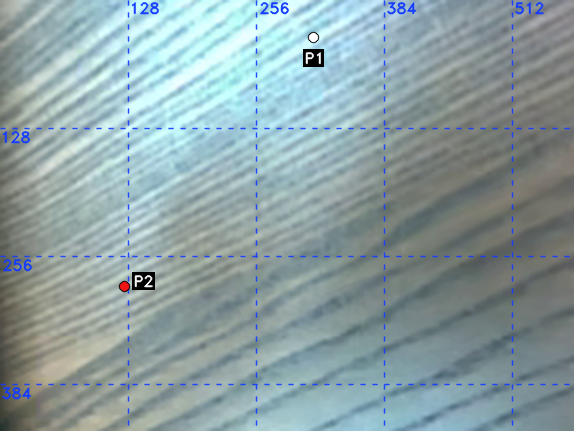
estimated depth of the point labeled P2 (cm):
22.9
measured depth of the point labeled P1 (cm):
21.6
